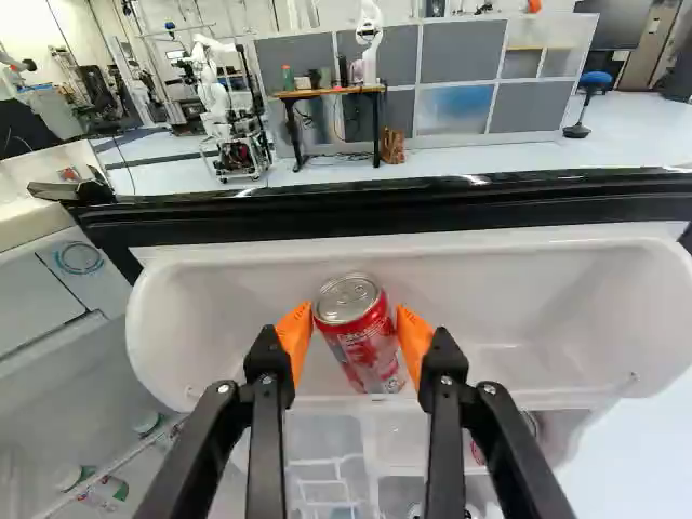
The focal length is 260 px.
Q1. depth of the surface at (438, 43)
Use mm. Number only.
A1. 2439

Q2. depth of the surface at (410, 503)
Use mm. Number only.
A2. 498

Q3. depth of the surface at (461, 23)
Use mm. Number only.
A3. 2339

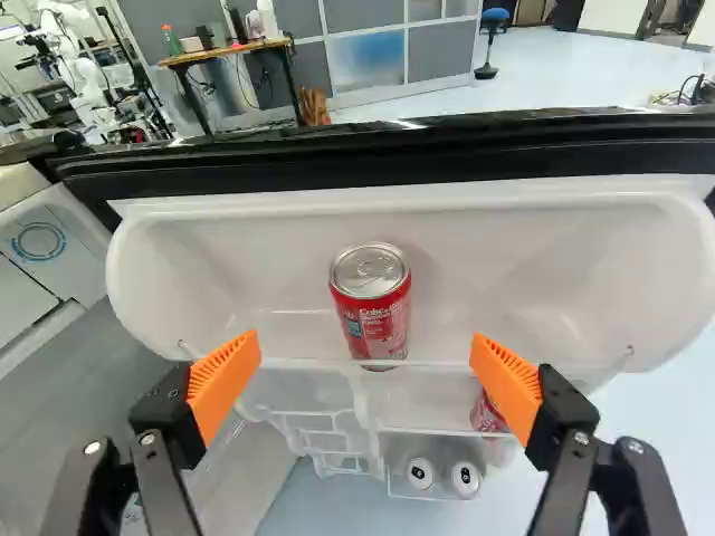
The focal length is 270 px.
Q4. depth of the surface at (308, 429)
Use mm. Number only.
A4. 390

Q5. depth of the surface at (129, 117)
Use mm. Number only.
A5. 2004

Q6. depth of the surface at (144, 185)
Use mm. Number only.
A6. 185

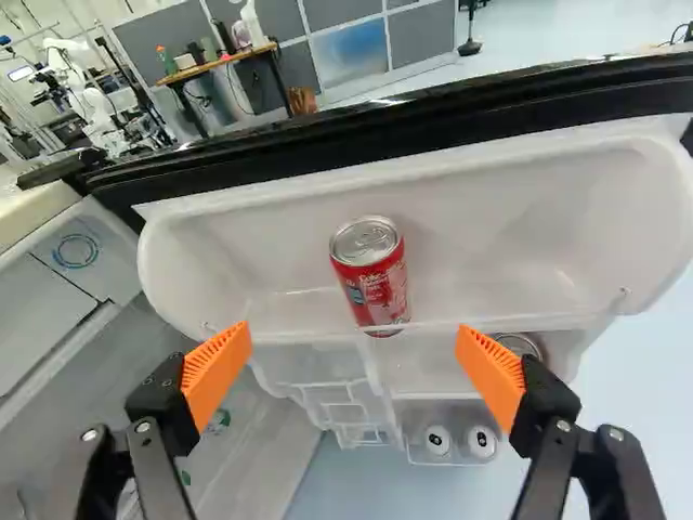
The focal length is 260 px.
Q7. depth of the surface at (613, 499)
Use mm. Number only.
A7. 81

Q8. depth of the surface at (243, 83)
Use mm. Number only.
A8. 2489

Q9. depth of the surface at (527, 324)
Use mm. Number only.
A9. 225

